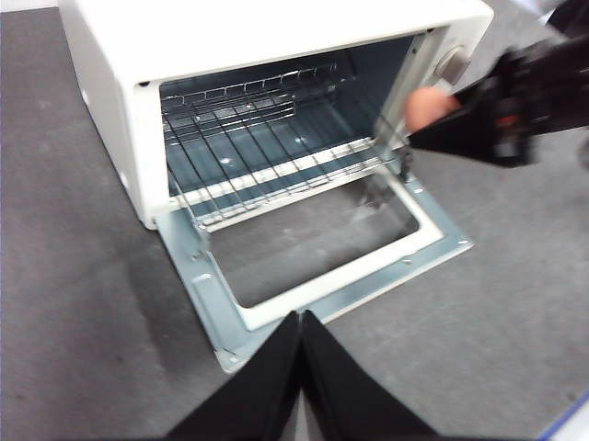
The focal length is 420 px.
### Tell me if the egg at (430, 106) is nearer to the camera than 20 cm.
No.

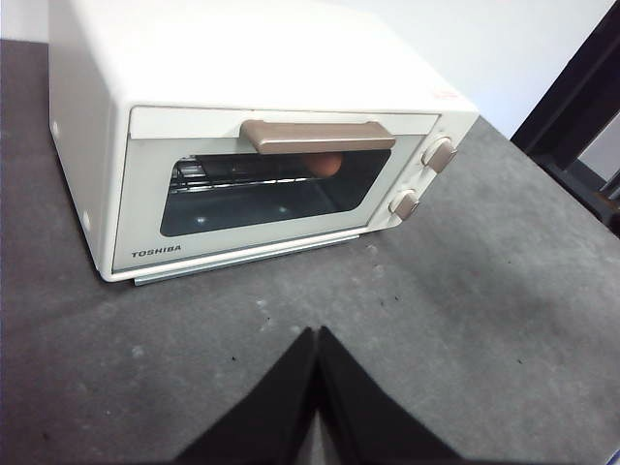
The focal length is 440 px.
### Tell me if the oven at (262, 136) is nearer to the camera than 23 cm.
No.

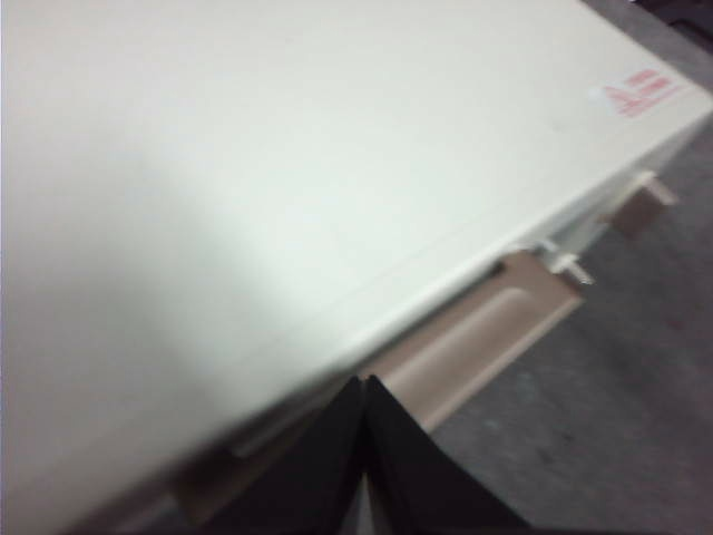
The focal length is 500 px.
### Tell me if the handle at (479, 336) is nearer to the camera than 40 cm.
Yes.

